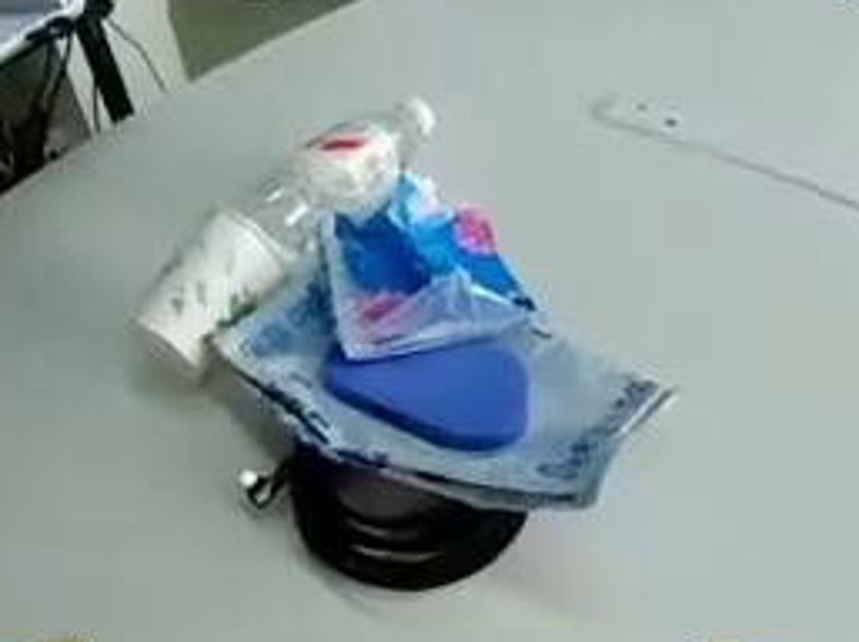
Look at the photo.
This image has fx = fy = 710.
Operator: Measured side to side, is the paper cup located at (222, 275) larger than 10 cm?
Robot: no
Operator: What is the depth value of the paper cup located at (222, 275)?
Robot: 0.378 m
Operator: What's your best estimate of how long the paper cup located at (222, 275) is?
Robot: 0.088 m
